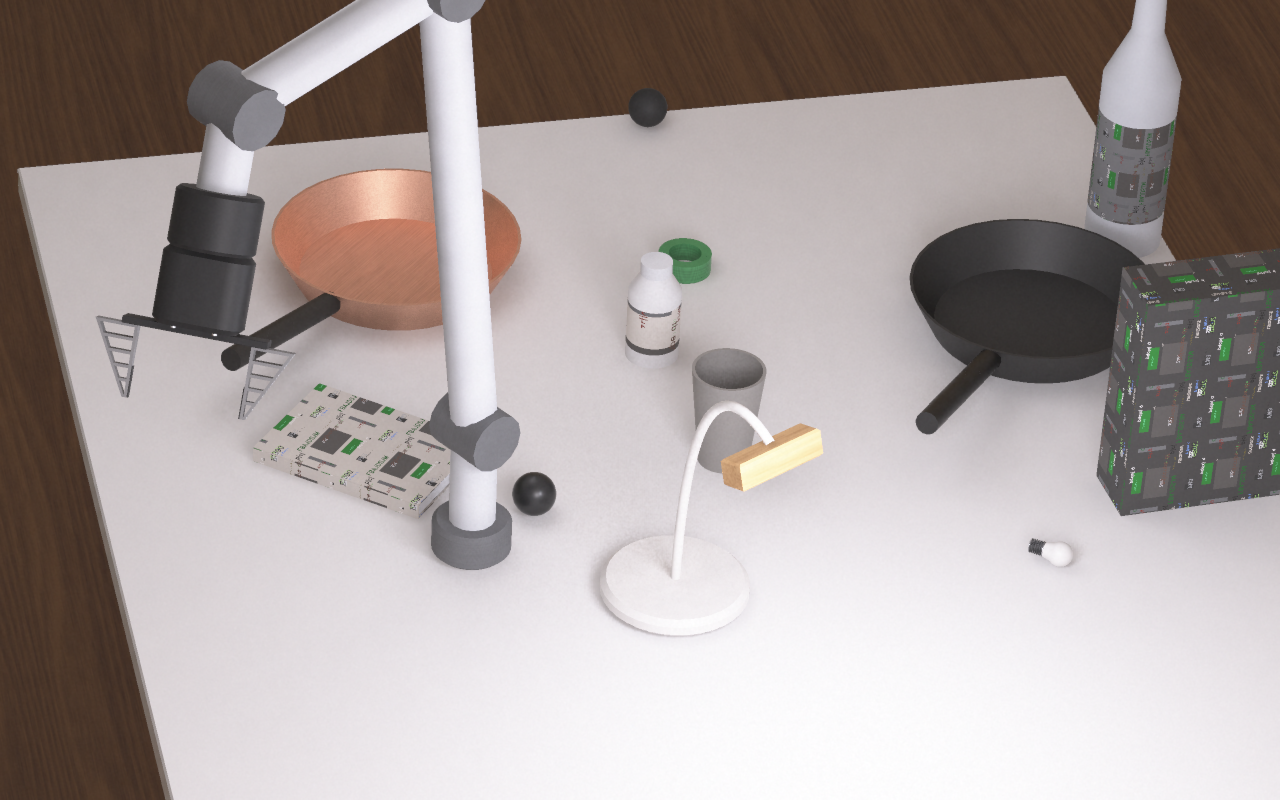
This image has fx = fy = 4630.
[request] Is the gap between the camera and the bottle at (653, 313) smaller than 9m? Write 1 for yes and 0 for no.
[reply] 1
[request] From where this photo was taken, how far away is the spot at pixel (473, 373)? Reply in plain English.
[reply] Roughly 3.98m.
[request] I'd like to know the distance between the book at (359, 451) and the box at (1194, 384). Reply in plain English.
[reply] Just about 0.76m.
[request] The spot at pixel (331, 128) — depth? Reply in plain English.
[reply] It's roughly 6.03m from the lens.
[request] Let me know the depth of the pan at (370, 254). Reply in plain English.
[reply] 4.49m, roughly.
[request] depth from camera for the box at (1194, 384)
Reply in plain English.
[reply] It's about 4.14m away.
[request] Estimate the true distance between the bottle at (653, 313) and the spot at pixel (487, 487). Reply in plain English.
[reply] ~0.34m
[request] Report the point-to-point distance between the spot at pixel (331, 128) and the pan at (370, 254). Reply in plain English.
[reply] Estimated: 1.56m.
